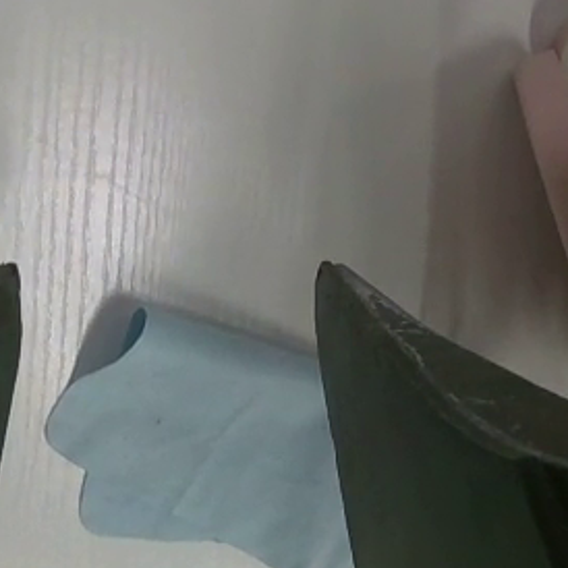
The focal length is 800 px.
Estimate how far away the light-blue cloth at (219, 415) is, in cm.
25.7
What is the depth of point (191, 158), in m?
0.234
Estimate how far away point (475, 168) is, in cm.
28.5
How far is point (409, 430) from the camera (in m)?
0.091
